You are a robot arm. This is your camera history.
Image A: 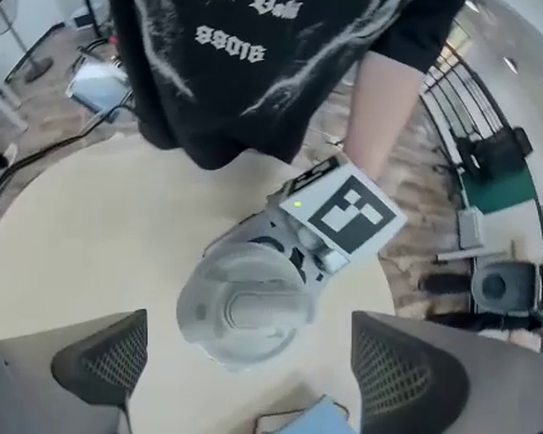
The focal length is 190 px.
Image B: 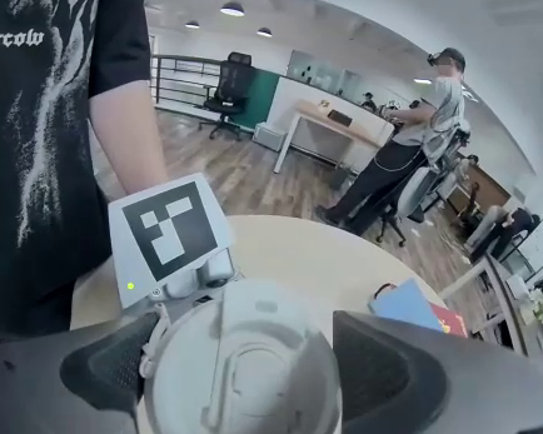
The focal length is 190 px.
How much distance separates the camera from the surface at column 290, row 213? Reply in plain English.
1824 mm from the camera.
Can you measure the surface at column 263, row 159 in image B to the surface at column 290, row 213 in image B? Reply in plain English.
About 1021 mm apart.
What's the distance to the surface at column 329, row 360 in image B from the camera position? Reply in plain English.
That's 71 mm.
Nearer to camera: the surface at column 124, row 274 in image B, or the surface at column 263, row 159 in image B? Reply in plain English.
The surface at column 124, row 274 in image B is closer to the camera.
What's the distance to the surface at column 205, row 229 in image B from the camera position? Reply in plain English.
136 mm, roughly.
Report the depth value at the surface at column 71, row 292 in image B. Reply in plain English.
I'd estimate 178 mm.
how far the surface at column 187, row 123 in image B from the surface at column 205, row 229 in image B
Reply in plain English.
Around 3289 mm, point to point.
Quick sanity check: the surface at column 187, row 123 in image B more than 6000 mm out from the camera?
no
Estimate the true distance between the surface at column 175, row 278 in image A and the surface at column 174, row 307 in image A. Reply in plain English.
Straight line: 49 mm.
